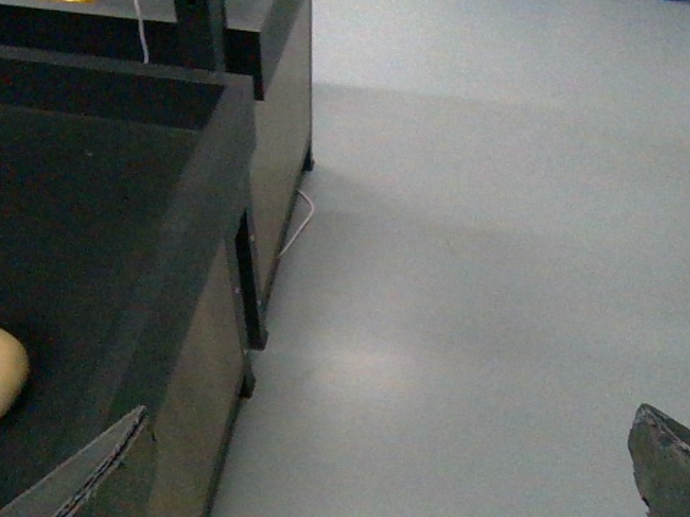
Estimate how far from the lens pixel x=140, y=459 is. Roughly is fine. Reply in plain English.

The photo places pixel x=140, y=459 at a depth of 9 centimeters.

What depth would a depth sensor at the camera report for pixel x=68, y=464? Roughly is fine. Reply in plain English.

Pixel x=68, y=464 has a depth from the camera of 8 centimeters.

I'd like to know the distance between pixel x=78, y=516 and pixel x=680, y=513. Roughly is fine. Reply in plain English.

The distance separating pixel x=78, y=516 and pixel x=680, y=513 is roughly 9 centimeters.

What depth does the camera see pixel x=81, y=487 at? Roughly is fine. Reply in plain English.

The camera sees pixel x=81, y=487 at a depth of 8 centimeters.

